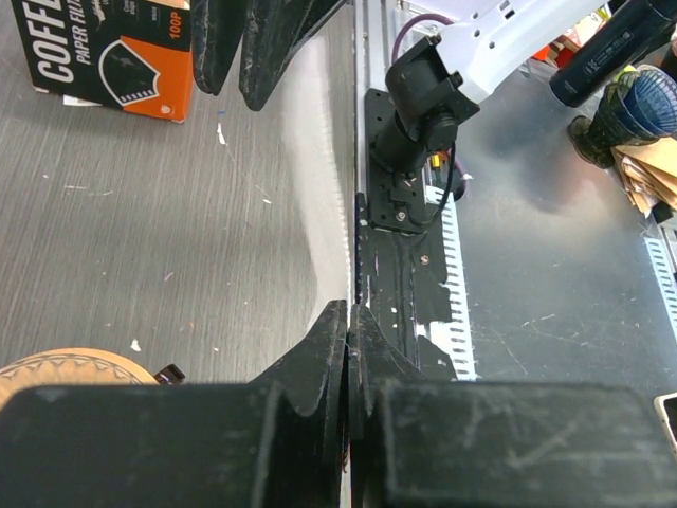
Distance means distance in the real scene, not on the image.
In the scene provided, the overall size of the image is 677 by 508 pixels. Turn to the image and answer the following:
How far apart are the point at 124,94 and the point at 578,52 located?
0.654 metres

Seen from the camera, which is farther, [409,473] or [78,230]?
[78,230]

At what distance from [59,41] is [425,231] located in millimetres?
389

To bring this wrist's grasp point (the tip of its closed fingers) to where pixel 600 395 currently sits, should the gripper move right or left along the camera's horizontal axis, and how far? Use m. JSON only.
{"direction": "right", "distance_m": 0.017}

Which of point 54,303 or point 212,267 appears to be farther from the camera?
point 212,267

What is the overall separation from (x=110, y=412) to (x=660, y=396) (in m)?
0.680

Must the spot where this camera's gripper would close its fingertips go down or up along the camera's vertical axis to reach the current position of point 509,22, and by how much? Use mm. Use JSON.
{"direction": "up", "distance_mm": 214}

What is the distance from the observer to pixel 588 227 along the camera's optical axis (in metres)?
0.632

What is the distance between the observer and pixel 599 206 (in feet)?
2.168

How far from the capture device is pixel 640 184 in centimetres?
68.1

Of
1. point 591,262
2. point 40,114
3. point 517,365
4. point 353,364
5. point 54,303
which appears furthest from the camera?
point 591,262

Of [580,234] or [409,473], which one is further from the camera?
[580,234]

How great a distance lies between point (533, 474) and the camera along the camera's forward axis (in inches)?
1.17

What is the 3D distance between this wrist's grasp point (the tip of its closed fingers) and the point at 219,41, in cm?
10.2

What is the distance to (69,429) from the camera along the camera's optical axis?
0.033m

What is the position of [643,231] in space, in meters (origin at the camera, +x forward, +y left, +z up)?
(0.673, -0.463, 0.034)

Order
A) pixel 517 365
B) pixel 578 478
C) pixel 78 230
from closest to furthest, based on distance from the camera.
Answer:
pixel 578 478 < pixel 78 230 < pixel 517 365

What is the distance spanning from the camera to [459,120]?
1.476ft

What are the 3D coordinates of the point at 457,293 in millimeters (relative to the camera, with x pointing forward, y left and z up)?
(504, -133, -44)

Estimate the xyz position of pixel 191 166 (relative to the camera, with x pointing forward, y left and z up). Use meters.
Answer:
(0.457, 0.144, 0.086)

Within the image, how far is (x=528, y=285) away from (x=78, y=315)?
1.547 ft

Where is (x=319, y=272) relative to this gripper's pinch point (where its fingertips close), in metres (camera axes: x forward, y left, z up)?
(0.324, 0.021, 0.000)

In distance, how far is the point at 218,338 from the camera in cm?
39.6

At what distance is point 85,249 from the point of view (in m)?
0.389

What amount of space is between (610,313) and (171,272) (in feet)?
1.737

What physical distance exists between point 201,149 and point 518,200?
40.5 cm

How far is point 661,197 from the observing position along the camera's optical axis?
676 mm
